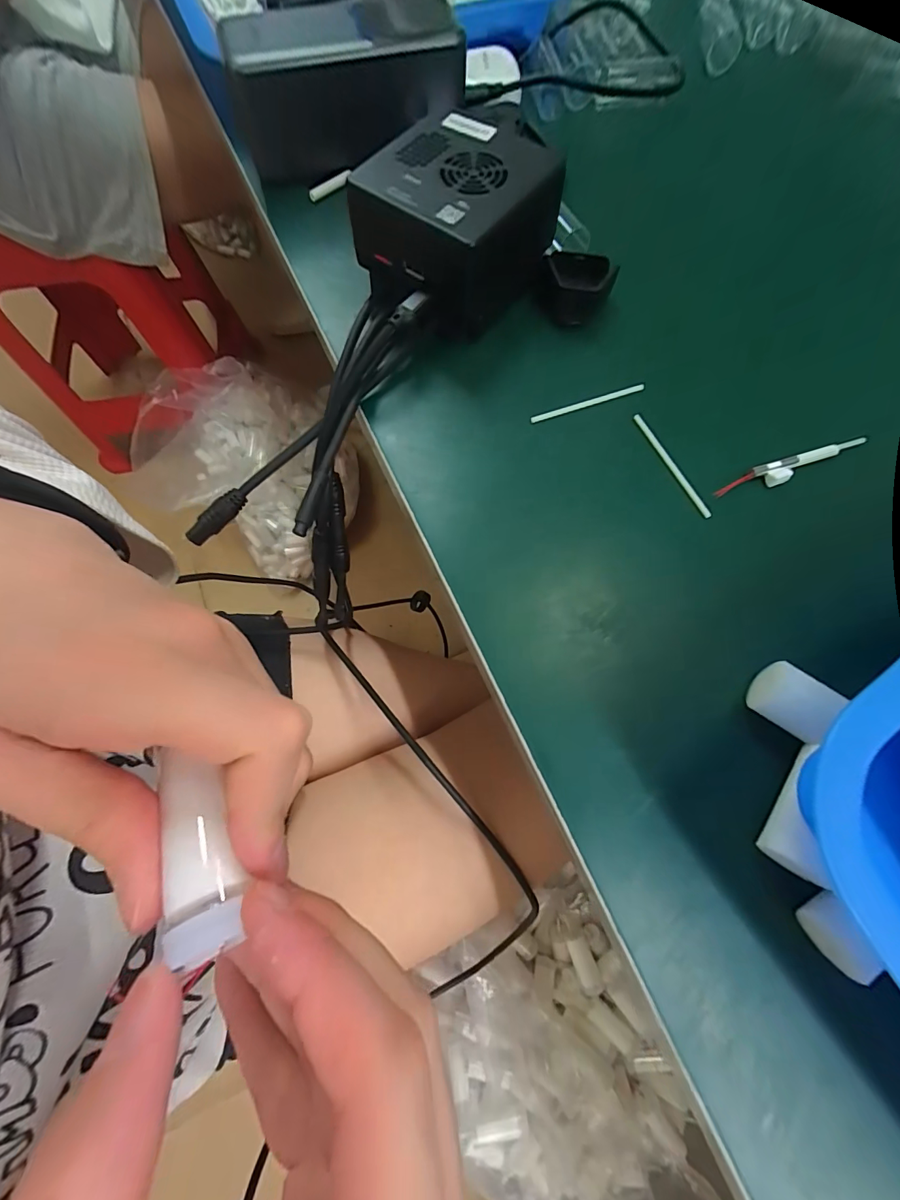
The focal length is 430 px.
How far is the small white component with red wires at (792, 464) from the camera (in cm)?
19.7
